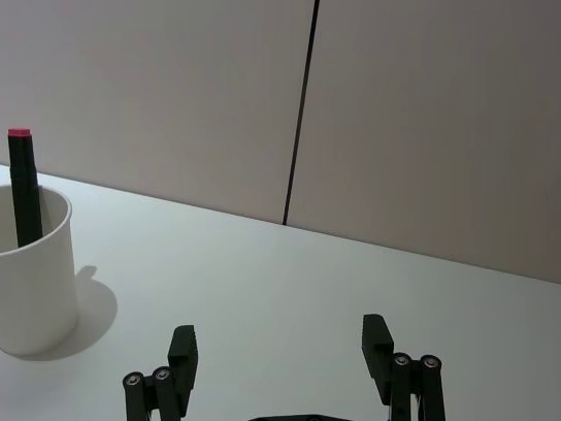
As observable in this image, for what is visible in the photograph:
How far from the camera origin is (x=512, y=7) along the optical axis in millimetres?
319

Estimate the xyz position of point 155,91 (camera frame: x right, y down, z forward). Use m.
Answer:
(-0.135, -0.129, 0.434)

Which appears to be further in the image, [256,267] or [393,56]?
[256,267]

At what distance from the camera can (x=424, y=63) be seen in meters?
0.358

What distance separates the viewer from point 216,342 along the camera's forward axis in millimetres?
348

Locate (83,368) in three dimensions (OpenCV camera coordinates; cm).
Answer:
(-15.6, 12.5, 31.4)

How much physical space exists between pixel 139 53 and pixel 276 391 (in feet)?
1.148

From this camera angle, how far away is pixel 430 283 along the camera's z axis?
435mm

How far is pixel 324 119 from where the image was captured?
40.8 centimetres

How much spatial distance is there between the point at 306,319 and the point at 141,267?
173mm

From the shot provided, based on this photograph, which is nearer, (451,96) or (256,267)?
(451,96)

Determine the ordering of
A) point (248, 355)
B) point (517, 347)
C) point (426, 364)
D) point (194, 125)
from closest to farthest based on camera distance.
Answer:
point (426, 364) → point (248, 355) → point (517, 347) → point (194, 125)

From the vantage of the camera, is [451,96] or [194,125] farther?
[194,125]

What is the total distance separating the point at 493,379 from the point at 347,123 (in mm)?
266

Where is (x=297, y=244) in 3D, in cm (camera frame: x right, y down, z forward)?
(1.9, 3.8, 46.3)

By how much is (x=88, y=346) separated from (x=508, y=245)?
425mm

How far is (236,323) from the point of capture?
0.366 metres

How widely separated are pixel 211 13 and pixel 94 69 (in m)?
0.153

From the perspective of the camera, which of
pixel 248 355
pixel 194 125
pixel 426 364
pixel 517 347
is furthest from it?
pixel 194 125

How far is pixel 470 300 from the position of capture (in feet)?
1.382

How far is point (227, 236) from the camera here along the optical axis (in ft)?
1.511

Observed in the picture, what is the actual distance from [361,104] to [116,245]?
292mm

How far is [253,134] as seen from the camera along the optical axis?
0.436 m
